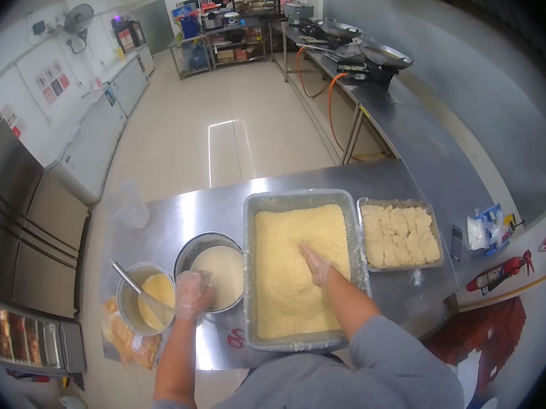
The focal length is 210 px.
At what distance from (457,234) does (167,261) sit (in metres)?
1.302

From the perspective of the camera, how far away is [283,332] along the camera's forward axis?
52.5 centimetres

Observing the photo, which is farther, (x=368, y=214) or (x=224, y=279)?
(x=368, y=214)

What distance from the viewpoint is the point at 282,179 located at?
1058mm

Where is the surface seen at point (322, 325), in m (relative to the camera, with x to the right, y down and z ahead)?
(0.157, 0.371, 0.558)

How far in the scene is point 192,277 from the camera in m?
0.509

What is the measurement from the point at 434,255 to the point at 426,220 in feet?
0.527

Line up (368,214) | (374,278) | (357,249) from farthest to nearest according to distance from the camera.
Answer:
(368,214) → (374,278) → (357,249)

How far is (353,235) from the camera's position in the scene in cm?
60.3

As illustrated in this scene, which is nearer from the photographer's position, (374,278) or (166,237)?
(374,278)

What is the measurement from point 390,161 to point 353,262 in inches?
24.34

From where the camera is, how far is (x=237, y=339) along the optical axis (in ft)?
1.829

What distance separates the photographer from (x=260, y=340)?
47.5 centimetres

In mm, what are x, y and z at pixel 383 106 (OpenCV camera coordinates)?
(924, -814, 1433)

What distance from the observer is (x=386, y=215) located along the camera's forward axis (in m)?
0.742

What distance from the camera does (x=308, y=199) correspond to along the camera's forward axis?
0.671 meters

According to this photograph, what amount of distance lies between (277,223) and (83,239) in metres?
2.235

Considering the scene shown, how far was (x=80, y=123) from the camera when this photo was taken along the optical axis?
66.03 inches

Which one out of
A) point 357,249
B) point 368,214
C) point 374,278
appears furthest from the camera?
point 368,214

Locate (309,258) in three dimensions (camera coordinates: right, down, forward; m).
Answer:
(0.111, 0.161, 0.609)

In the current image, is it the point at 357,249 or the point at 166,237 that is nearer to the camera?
the point at 357,249

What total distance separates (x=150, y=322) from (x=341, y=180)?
96.4 cm

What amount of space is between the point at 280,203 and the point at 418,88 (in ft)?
4.761
